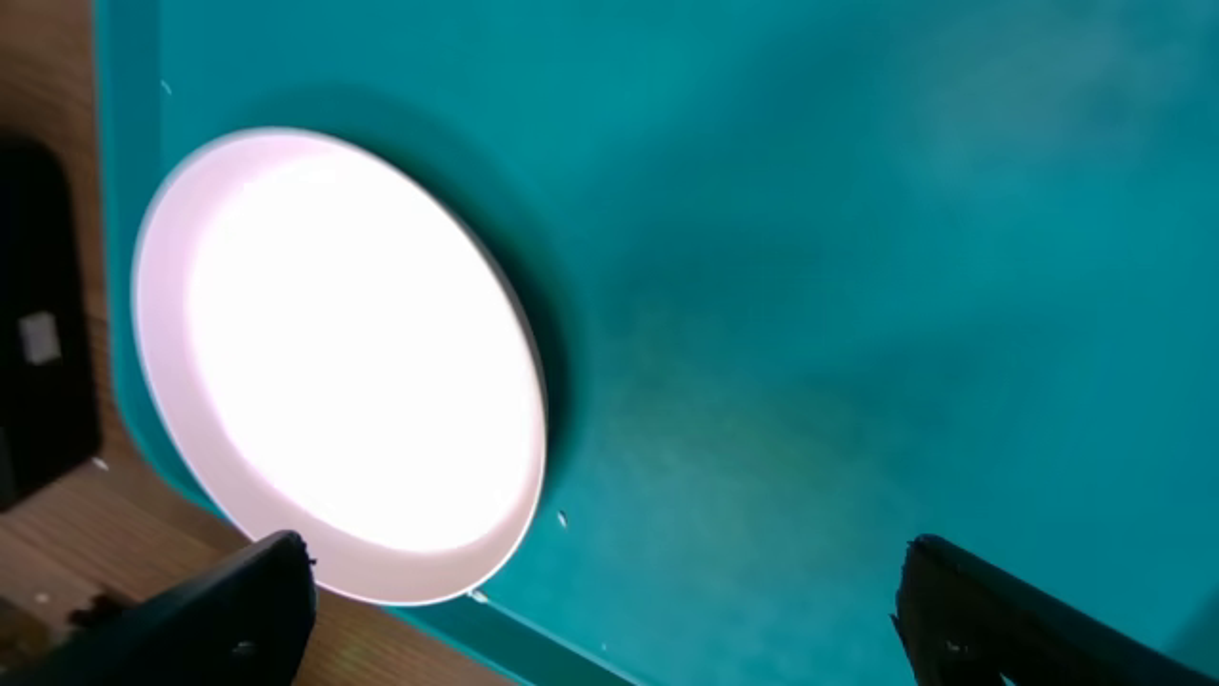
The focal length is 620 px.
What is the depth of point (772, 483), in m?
0.206
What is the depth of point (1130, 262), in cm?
15.7
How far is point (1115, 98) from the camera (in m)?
0.148
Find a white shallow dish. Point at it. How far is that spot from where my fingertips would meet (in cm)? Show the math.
Where the fingertips would meet: pixel (602, 567), depth ≈ 9.5 cm
White shallow dish: pixel (339, 361), depth ≈ 24.9 cm
Forward = object depth − fingertip depth = 24.9 − 9.5 = 15.4 cm
Right of the fingertips ≈ -10.6 cm
Down from the fingertips ≈ -2.7 cm
Total distance = √(forward² + right² + down²) = √(15.4² + (-10.6)² + (-2.7)²) = 18.9 cm
